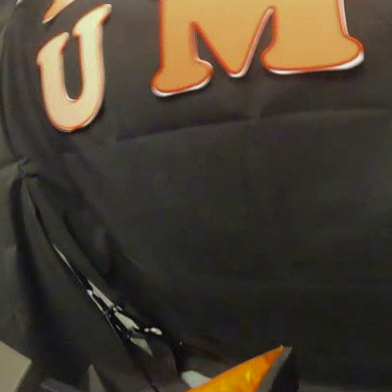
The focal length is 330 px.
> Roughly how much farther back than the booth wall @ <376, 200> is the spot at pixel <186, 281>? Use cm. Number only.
39.5
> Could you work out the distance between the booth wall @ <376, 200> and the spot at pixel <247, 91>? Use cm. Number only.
31.5
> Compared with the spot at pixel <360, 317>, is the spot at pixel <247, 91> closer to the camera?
yes
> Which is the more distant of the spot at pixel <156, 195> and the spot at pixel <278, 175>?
spot at pixel <156, 195>
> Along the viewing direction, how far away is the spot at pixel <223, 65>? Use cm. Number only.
54.1
